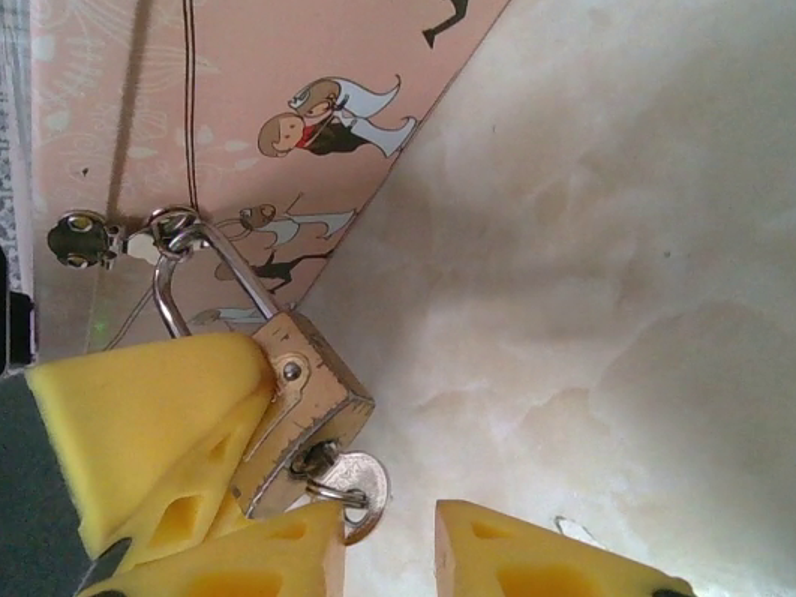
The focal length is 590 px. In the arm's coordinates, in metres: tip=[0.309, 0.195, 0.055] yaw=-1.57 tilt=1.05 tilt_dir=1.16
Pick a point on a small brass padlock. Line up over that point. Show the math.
Small brass padlock: at (306, 389)
Where the gripper would land: (577, 472)
Offset right in the image ~ -0.017 m
Offset up in the image ~ 0.020 m
Image right, in the arm's axes = (cos(yaw), sin(yaw)) = (cos(-1.57), sin(-1.57)) = (0.001, -1.000)
Image up, in the arm's axes = (-sin(yaw), cos(yaw)) = (1.000, 0.001)
Move = offset right * image right + offset up * image up = -0.017 * (0.001, -1.000) + 0.020 * (1.000, 0.001) = (0.020, 0.017) m
New position = tip + move = (0.309, 0.195) + (0.020, 0.017) = (0.329, 0.212) m
Length of the move = sqrt(0.020**2 + 0.017**2) = 0.026 m
Already lined up (within 0.02 m)? 0.026 >= 0.02, so no
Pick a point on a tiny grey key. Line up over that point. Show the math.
Tiny grey key: at (356, 492)
Where the gripper would land: (577, 472)
Offset right in the image ~ -0.010 m
Offset up in the image ~ 0.003 m
Image right, in the arm's axes = (cos(yaw), sin(yaw)) = (cos(-1.57), sin(-1.57)) = (0.001, -1.000)
Image up, in the arm's axes = (-sin(yaw), cos(yaw)) = (1.000, 0.001)
Move = offset right * image right + offset up * image up = -0.010 * (0.001, -1.000) + 0.003 * (1.000, 0.001) = (0.003, 0.010) m
New position = tip + move = (0.309, 0.195) + (0.003, 0.010) = (0.312, 0.205) m
Length of the move = sqrt(0.003**2 + 0.010**2) = 0.010 m
Already lined up (within 0.02 m)? 0.010 < 0.02, so yes
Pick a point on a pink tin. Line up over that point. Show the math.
Pink tin: at (282, 30)
Where the gripper would land: (577, 472)
Offset right in the image ~ -0.031 m
Offset up in the image ~ 0.085 m
Image right, in the arm's axes = (cos(yaw), sin(yaw)) = (cos(-1.57), sin(-1.57)) = (0.001, -1.000)
Image up, in the arm's axes = (-sin(yaw), cos(yaw)) = (1.000, 0.001)
Move = offset right * image right + offset up * image up = -0.031 * (0.001, -1.000) + 0.085 * (1.000, 0.001) = (0.085, 0.031) m
New position = tip + move = (0.309, 0.195) + (0.085, 0.031) = (0.394, 0.226) m
Length of the move = sqrt(0.085**2 + 0.031**2) = 0.090 m
Already lined up (within 0.02 m)? 0.090 >= 0.02, so no
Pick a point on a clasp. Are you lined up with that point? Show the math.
Clasp: at (87, 236)
Where the gripper would land: (577, 472)
Offset right in the image ~ -0.081 m
Offset up in the image ~ 0.048 m
Image right, in the arm's axes = (cos(yaw), sin(yaw)) = (cos(-1.57), sin(-1.57)) = (0.001, -1.000)
Image up, in the arm's axes = (-sin(yaw), cos(yaw)) = (1.000, 0.001)
Move = offset right * image right + offset up * image up = -0.081 * (0.001, -1.000) + 0.048 * (1.000, 0.001) = (0.048, 0.081) m
New position = tip + move = (0.309, 0.195) + (0.048, 0.081) = (0.357, 0.276) m
Length of the move = sqrt(0.048**2 + 0.081**2) = 0.094 m
Lined up (within 0.02 m)? 0.094 >= 0.02, so no
